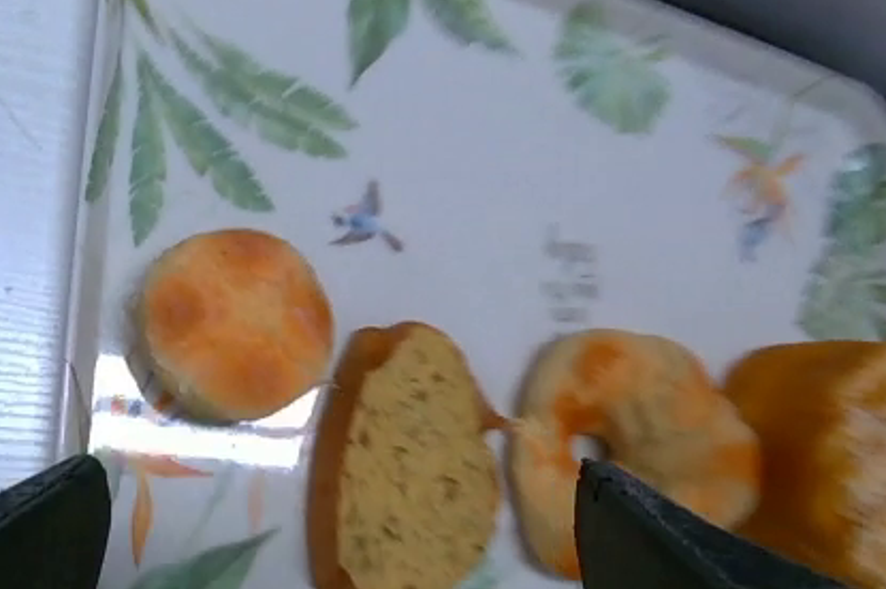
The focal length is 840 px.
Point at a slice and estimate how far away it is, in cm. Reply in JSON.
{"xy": [406, 466], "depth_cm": 31.0}
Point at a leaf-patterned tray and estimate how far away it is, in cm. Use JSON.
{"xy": [509, 152], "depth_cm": 37.2}
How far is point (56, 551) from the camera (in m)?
0.13
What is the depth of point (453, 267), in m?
0.35
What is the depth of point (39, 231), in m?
0.29
